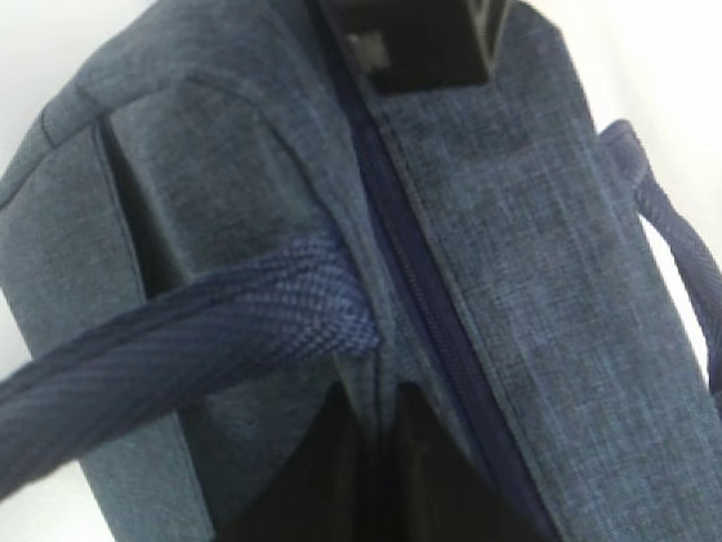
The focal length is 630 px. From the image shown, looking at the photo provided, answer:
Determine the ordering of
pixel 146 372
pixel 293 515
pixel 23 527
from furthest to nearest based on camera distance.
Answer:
pixel 23 527, pixel 146 372, pixel 293 515

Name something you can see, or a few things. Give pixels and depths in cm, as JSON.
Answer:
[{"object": "loop handle", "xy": [172, 361], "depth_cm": 10.0}, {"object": "bag", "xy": [530, 232], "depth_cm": 12.0}]

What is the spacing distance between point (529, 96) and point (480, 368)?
5.2cm

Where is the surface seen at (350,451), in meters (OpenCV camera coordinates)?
(-0.002, 0.026, 0.092)

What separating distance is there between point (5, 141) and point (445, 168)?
215 mm

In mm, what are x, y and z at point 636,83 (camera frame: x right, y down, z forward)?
(182, -124, 420)

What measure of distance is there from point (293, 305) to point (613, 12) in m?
0.40

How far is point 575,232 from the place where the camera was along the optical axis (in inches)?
4.79

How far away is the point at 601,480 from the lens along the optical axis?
0.413 ft

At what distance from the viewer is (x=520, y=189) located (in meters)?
0.12

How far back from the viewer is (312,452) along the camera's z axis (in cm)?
9.1

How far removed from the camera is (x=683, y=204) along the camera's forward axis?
438mm

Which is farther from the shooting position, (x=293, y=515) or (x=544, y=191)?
(x=544, y=191)

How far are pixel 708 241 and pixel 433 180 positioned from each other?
0.40m

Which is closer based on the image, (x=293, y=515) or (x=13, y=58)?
(x=293, y=515)

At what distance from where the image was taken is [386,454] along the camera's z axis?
0.326 ft

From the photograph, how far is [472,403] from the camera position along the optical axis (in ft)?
0.39

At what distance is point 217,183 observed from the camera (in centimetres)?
11.1
